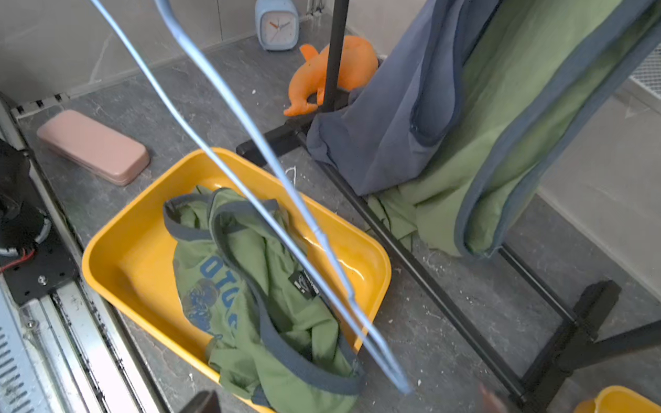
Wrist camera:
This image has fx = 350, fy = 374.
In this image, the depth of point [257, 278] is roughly 44.3cm.
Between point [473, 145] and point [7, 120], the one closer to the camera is point [473, 145].
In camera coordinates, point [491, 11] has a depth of 27.8cm.
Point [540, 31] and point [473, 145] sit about 9.6cm from each other.
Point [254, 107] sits 70.9cm from the camera.
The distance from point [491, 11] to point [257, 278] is 36.0cm.
